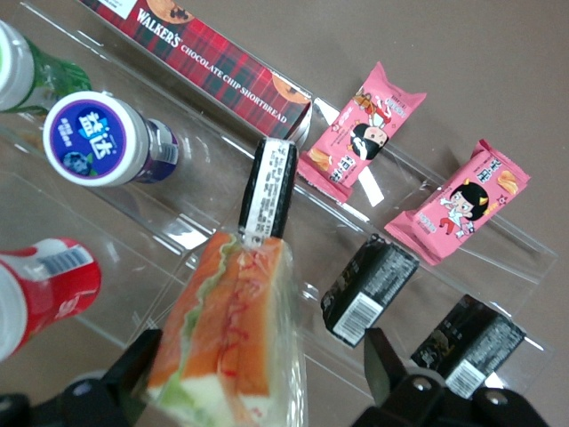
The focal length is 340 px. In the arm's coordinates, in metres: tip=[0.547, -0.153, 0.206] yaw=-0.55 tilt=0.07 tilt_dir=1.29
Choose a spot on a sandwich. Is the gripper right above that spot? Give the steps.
Sandwich: at (227, 330)
Spot straight below the gripper: (266, 331)
Error right in the picture ≈ -0.014 m
Error up in the picture ≈ 0.008 m
Picture right, in the arm's axes = (cos(yaw), sin(yaw)) = (cos(-0.55), sin(-0.55)) = (0.853, -0.523)
Picture up, in the arm's axes = (-sin(yaw), cos(yaw)) = (0.523, 0.853)
Move = error right × picture right + error up × picture up = -0.014 × (0.853, -0.523) + 0.008 × (0.523, 0.853) = (-0.008, 0.014) m
New position = tip + move = (0.547, -0.153) + (-0.008, 0.014) = (0.539, -0.139) m
Length of the move = √((-0.008)² + 0.014²) = 0.016 m
Lined up (within 0.02 m)? 0.016 < 0.02, so yes
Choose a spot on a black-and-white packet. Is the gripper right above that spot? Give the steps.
Black-and-white packet: at (268, 186)
Spot straight below the gripper: (266, 331)
Error right in the picture ≈ -0.004 m
Error up in the picture ≈ 0.067 m
Picture right, in the arm's axes = (cos(yaw), sin(yaw)) = (cos(-0.55), sin(-0.55)) = (0.853, -0.523)
Picture up, in the arm's axes = (-sin(yaw), cos(yaw)) = (0.523, 0.853)
Move = error right × picture right + error up × picture up = -0.004 × (0.853, -0.523) + 0.067 × (0.523, 0.853) = (0.032, 0.059) m
New position = tip + move = (0.547, -0.153) + (0.032, 0.059) = (0.579, -0.094) m
Length of the move = √(0.032² + 0.059²) = 0.067 m
Lined up (within 0.02 m)? 0.067 ≥ 0.02, so no
